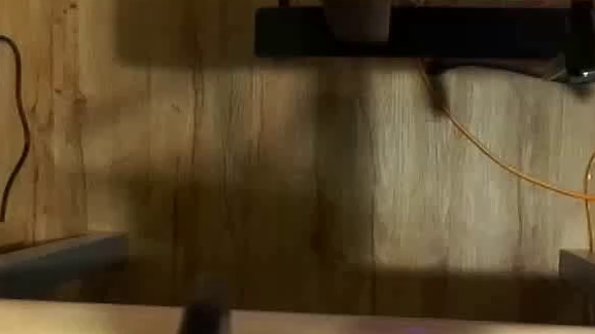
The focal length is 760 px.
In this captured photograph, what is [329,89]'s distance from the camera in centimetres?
133.9

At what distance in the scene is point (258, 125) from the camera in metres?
1.35

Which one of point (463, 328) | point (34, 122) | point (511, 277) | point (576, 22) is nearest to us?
point (463, 328)

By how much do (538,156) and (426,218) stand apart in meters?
0.22

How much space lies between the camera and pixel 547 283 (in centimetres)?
130.5

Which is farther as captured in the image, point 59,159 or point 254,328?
point 59,159

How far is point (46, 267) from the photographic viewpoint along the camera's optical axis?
0.95 m

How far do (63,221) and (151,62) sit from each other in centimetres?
33.5

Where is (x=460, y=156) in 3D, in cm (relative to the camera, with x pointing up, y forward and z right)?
(1.6, 131.8, 28.3)

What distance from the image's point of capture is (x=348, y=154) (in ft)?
4.38

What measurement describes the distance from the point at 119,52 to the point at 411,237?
617 millimetres

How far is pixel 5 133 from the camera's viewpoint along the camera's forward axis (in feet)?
4.59

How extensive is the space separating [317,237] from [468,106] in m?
0.35

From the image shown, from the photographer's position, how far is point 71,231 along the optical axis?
1387mm

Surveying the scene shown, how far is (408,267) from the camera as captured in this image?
1.33 metres

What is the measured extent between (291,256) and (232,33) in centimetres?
40.9

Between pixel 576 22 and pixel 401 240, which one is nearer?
pixel 576 22

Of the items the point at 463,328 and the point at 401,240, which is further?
the point at 401,240

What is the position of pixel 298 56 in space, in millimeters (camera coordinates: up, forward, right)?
(185, 1289, 1)

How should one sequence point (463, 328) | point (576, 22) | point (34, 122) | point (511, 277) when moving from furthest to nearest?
point (34, 122)
point (511, 277)
point (576, 22)
point (463, 328)

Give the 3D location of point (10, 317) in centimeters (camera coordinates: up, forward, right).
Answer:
(-11.6, 57.4, -22.1)

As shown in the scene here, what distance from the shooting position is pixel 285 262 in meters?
1.35

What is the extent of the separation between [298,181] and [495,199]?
34.6 cm
